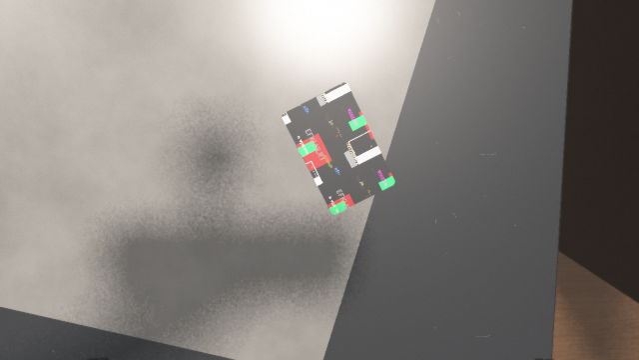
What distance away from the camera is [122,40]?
0.387 metres

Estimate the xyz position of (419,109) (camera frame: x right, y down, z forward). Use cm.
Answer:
(7.5, -5.3, 41.3)

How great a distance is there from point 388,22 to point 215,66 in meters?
0.128

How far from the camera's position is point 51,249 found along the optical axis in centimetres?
41.3

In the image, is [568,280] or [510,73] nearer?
[510,73]

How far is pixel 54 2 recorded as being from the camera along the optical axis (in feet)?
1.244

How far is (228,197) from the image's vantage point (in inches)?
16.33

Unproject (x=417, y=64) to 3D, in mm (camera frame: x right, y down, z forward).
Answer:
(72, -85, 407)

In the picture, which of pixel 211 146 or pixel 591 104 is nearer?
pixel 211 146

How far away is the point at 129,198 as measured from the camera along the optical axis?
1.344 feet

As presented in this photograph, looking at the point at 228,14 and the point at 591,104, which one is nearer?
the point at 228,14

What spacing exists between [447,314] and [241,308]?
0.166 meters

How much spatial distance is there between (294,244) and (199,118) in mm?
118

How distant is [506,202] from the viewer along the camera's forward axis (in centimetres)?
43.3

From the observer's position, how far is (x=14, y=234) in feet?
1.341

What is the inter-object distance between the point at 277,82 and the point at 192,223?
0.123m

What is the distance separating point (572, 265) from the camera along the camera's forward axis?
4.294ft
